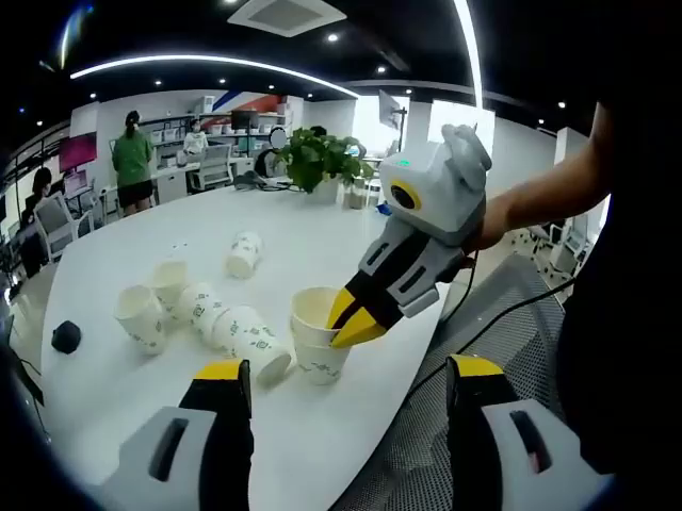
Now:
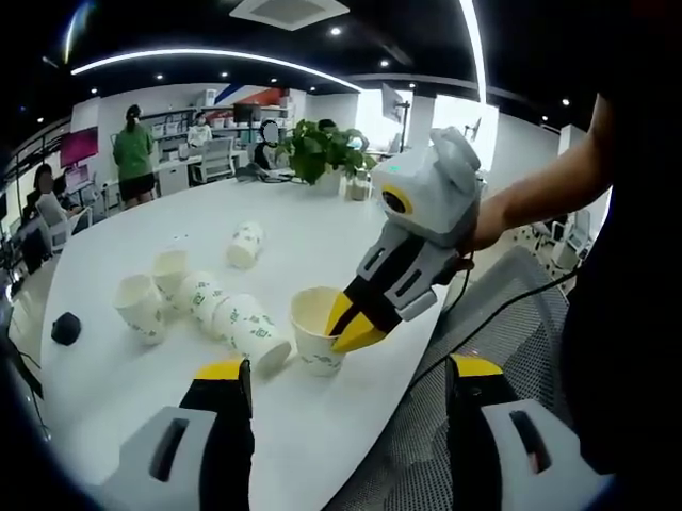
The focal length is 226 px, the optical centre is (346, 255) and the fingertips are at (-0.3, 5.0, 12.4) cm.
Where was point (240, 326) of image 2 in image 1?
[241, 338]
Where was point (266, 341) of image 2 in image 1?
[267, 352]
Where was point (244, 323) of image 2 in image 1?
[244, 335]
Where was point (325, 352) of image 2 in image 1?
[324, 359]
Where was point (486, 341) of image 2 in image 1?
[484, 348]
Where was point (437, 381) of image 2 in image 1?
[437, 388]
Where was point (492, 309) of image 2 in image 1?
[491, 316]
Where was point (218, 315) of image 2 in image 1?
[219, 327]
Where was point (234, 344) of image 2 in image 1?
[235, 355]
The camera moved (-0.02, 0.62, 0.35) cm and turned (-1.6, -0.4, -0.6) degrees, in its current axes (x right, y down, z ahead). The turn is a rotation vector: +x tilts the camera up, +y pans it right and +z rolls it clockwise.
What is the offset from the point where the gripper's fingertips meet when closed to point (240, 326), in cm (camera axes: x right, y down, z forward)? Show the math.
Match in image 1: (241, 338)
Lens distortion: too large to triangulate
Estimated depth ~ 21.6 cm
Right of the camera ~ -11.3 cm
Down from the camera ~ 7.6 cm
From the fingertips = (right, down, depth) - fingertips = (-11.3, 7.6, 21.6) - (-0.3, 5.0, 12.4) = (-11.0, 2.6, 9.2) cm
Would the fingertips close on that exact spot? no
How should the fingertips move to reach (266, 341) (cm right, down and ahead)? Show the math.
Match in image 1: (267, 352)
Lens distortion: too large to triangulate
Estimated depth ~ 21.3 cm
Right of the camera ~ -8.2 cm
Down from the camera ~ 8.9 cm
From the fingertips = (right, down, depth) - fingertips = (-8.2, 8.9, 21.3) - (-0.3, 5.0, 12.4) = (-7.9, 3.9, 8.9) cm
Would the fingertips close on that exact spot? no
